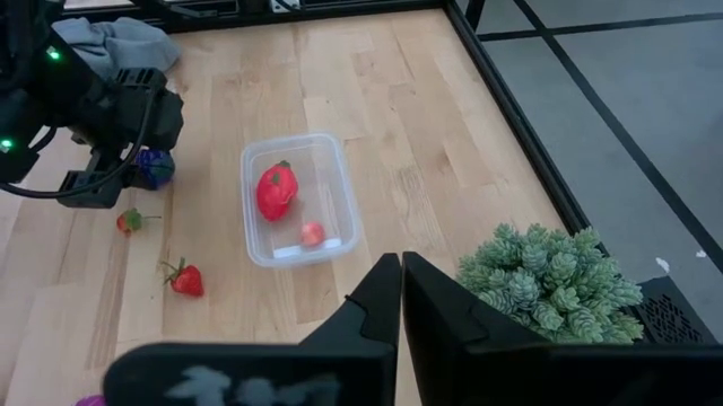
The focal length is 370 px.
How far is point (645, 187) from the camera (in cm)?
155.3
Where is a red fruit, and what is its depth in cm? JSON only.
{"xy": [277, 187], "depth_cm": 43.0}
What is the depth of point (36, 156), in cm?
30.4
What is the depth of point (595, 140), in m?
1.69
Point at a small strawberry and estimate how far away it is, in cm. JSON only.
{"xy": [184, 280], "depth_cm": 38.8}
